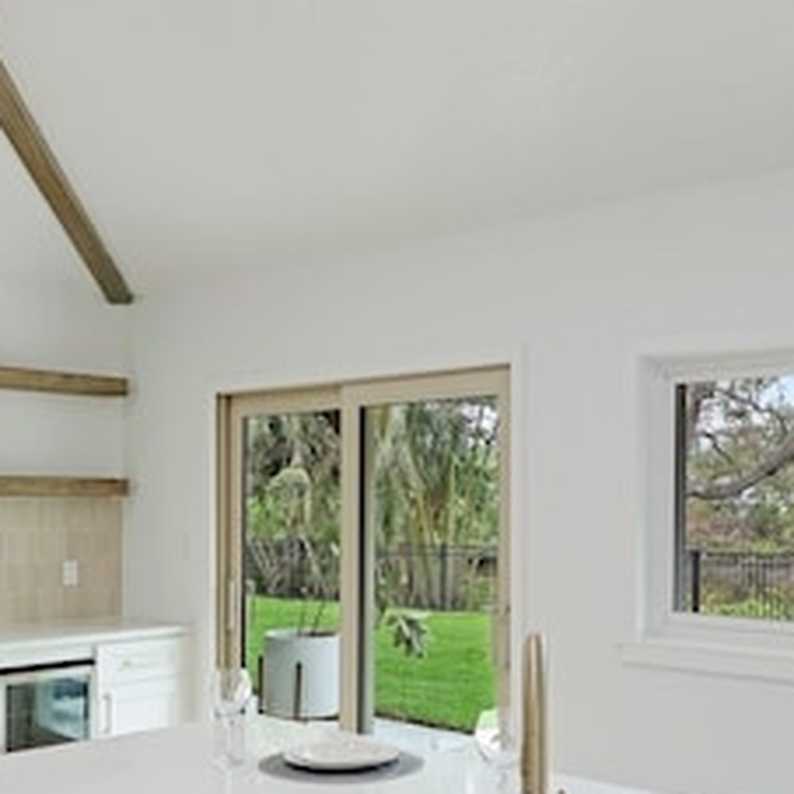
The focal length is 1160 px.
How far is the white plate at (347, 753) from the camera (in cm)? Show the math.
Edges: (280, 753), (400, 753)
True size ≈ 23.2 cm
Size in the image = 400 - 280 = 120 px
Depth = focal length · true size / size in the image = 1160 · 23.2 / 120 = 224.3 cm
